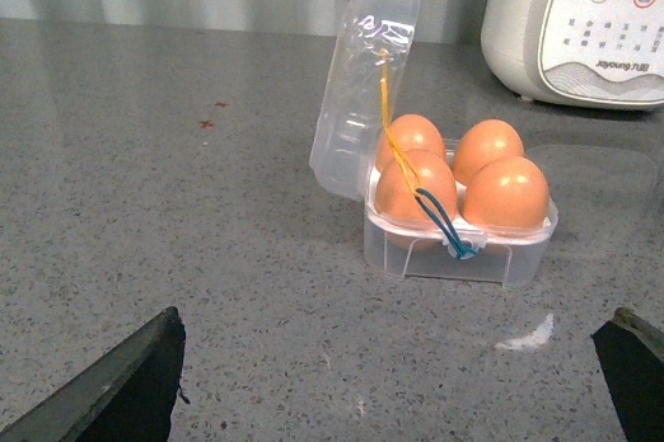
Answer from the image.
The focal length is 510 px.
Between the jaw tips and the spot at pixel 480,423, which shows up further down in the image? The spot at pixel 480,423.
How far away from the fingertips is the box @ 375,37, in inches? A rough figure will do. ~6 in.
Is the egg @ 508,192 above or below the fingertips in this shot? Above.
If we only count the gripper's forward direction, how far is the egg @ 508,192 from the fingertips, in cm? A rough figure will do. ~14 cm.
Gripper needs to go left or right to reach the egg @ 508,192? Right.
